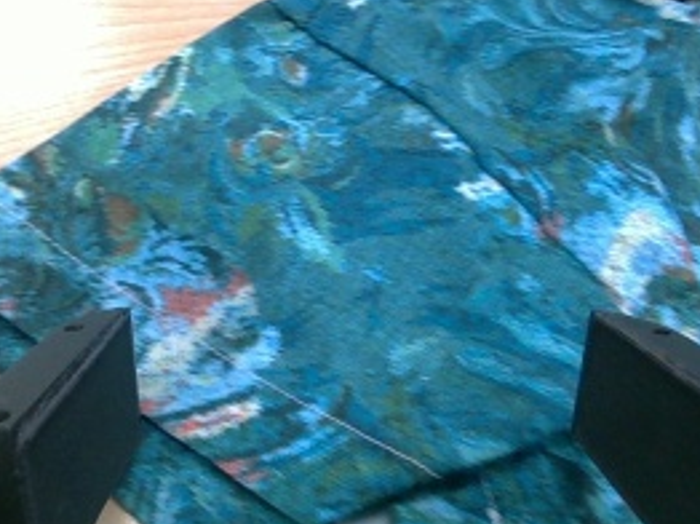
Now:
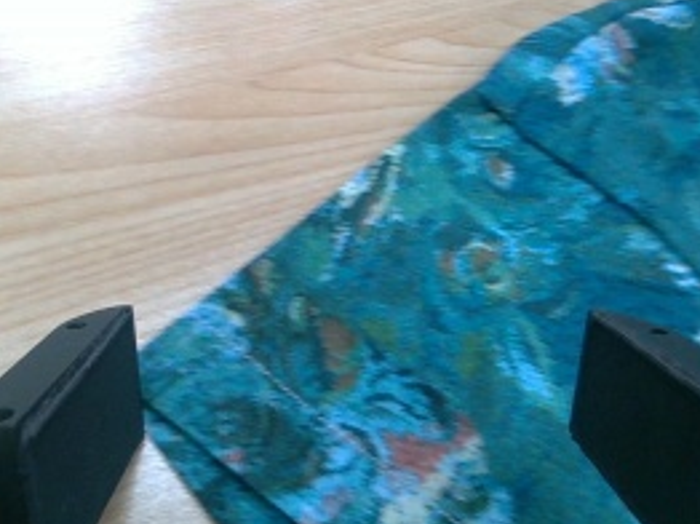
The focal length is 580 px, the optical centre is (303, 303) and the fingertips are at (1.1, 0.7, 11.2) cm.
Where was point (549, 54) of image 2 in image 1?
out of view
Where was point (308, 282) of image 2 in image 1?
[95, 165]
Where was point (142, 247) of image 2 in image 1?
out of view
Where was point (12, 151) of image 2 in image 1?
out of view
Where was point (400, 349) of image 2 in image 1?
[183, 219]
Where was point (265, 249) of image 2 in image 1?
[52, 136]
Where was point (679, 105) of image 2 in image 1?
[455, 4]
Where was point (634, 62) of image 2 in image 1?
out of view
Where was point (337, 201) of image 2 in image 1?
[125, 95]
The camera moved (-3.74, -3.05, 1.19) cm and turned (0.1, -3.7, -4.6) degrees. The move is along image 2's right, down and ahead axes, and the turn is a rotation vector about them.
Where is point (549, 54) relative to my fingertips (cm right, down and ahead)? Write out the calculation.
In image 1: out of view, so can't triangulate
Depth ≈ 16.0 cm
Right of the camera = (x - centre x) × depth / focal length = (549 - 303) × 16.0 / 580 = 6.8 cm
Down from the camera = (y - centre y) × depth / focal length = (54 - 303) × 16.0 / 580 = -6.9 cm
Offset = (right, down, depth) - fingertips = (6.8, -6.9, 16.0) - (1.1, 0.7, 11.2) = (5.7, -7.6, 4.8) cm
Is that point where the fingertips would close? no
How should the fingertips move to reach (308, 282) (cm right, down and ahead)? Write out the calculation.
In image 1: (95, 165)
Lens distortion: small
Corrected for the turn = (95, 165) rotated by (-0.1, 3.7, 4.6) degrees = (148, 154)
Parallax in x = 148 - 308 = -160 px
Pixels from centre = 148 - 303 = -155 px
Depth = (focal length × move right - pixels from centre × move ahead) / parallax = (580 × (-3.74) - (-155) × 1.19) / (-160) = (-2169.2 - (-184.45)) / (-160) = -1984.75 / (-160) = 12.4 cm
Right of the camera = (x - centre x) × depth / focal length = (308 - 303) × 12.4 / 580 = 0.1 cm
Down from the camera = (y - centre y) × depth / focal length = (282 - 303) × 12.4 / 580 = -0.4 cm
Offset = (right, down, depth) - fingertips = (0.1, -0.4, 12.4) - (1.1, 0.7, 11.2) = (-1.0, -1.1, 1.2) cm
Is that point where the fingertips would close? maybe
